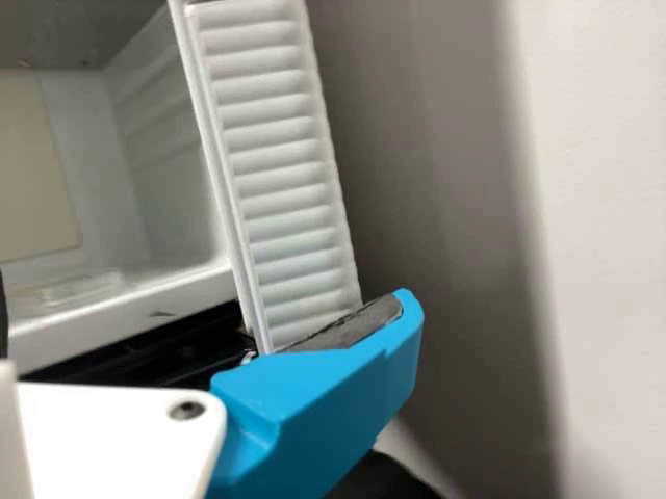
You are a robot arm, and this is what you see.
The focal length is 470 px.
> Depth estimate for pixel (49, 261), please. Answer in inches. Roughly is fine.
~23 in
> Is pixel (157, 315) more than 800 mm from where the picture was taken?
No
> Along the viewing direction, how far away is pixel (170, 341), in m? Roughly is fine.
~0.41 m
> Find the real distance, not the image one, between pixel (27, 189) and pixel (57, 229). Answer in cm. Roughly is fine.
~6 cm
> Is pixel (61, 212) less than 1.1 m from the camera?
Yes
